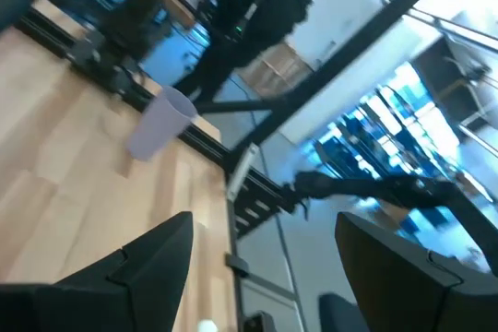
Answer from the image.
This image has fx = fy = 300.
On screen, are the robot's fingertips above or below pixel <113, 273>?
above
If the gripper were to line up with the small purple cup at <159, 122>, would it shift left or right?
left
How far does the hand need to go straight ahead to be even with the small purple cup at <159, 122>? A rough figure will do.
412 mm
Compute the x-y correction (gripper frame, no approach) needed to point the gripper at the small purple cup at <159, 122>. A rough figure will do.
157 mm to the left and 44 mm down
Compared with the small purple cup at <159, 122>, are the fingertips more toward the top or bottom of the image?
bottom
